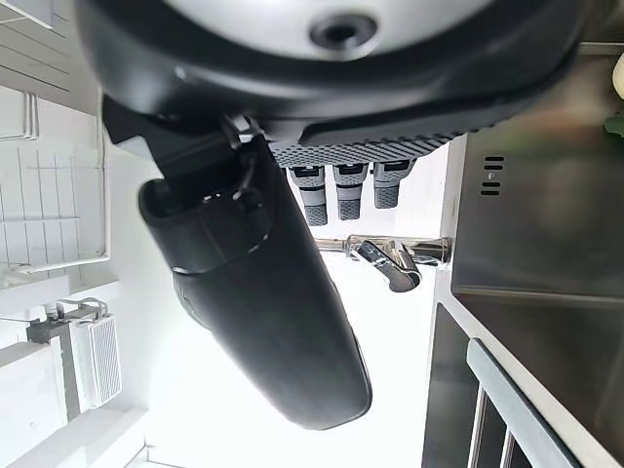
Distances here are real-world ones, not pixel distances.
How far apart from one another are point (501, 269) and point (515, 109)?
36.7 centimetres

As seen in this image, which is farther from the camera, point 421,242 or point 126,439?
point 126,439

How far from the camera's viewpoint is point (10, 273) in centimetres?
116.1

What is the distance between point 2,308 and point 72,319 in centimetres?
30.1

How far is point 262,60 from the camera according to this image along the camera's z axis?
0.144ft

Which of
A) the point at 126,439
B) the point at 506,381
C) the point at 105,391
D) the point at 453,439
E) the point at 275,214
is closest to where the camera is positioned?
the point at 275,214

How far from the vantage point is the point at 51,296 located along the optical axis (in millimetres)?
1150

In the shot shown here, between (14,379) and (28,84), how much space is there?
1267 mm

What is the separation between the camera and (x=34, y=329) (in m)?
1.179

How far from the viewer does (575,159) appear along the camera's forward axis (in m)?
0.339

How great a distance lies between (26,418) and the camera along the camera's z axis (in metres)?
1.085

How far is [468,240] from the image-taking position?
0.365 metres

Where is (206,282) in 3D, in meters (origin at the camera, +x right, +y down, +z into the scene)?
(-0.022, 0.008, 0.061)

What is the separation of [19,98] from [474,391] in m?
1.725

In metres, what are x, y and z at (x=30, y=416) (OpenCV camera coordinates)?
(-1.077, 0.666, 1.098)

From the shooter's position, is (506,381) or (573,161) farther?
(573,161)

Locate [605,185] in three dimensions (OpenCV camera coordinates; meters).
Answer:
(0.341, -0.067, 0.335)

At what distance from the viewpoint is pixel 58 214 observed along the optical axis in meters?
1.576

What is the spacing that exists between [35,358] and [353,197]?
1510mm

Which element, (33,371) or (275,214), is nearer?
(275,214)

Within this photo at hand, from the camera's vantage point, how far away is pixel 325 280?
70 millimetres

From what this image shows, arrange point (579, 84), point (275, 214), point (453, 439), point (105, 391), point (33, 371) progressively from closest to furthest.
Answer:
1. point (275, 214)
2. point (579, 84)
3. point (453, 439)
4. point (33, 371)
5. point (105, 391)

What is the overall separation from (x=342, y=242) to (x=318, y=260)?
0.410 metres
